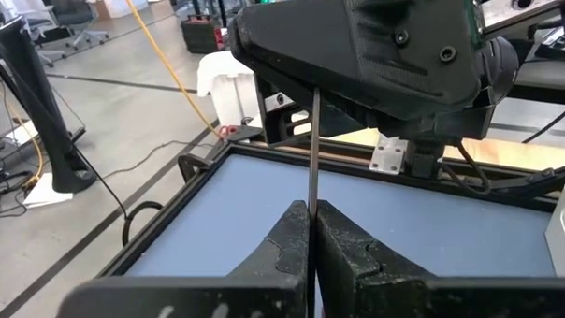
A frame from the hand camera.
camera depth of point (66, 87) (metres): 3.65
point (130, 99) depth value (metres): 3.11
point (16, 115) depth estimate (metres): 2.61
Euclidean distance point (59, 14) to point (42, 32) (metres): 0.37
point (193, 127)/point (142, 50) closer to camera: point (193, 127)
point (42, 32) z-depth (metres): 4.58
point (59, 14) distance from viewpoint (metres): 4.66
